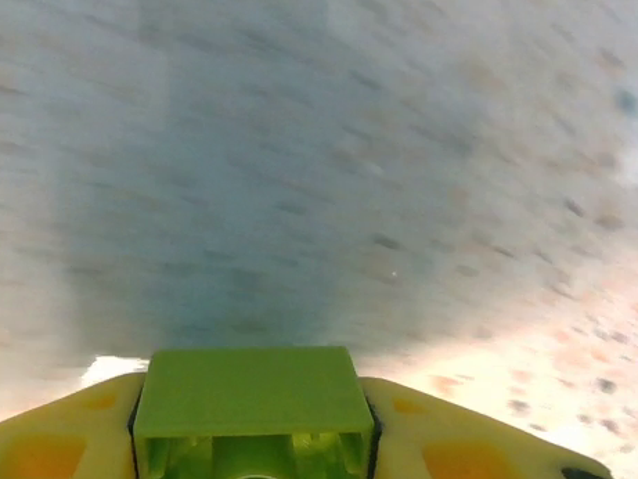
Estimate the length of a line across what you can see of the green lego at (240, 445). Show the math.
True size ≈ 3.0 cm
Edge pixels: (134, 445), (371, 445)
Apparent size = 371 − 134 = 237 px
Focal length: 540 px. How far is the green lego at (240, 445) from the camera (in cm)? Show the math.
Depth = focal length × true size / apparent size = 540 × 3.0 / 237 = 6.8 cm
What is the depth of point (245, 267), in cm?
9.8
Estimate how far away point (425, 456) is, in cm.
6.8
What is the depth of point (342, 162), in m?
0.09
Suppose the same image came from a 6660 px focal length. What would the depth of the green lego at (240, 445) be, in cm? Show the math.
Depth = focal length × true size / apparent size = 6660 × 3.0 / 237 = 84.3 cm
